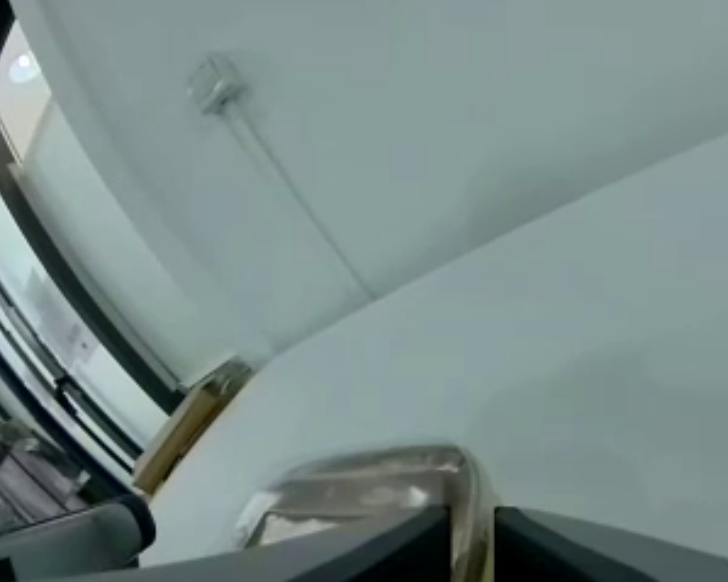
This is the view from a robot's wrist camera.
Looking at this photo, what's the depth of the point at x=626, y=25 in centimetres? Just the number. 39.9
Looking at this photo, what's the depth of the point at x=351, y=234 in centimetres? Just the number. 70.2
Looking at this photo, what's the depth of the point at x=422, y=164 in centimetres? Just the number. 60.1
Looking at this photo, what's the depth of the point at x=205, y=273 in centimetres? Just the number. 84.3
